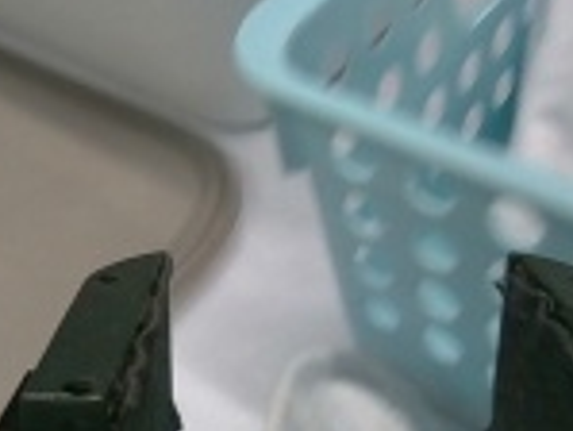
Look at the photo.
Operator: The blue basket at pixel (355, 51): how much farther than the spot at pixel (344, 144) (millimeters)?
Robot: 23 mm
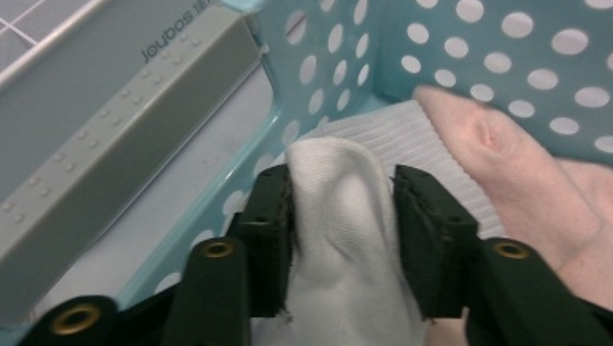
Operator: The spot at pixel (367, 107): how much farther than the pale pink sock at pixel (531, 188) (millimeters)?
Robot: 48 mm
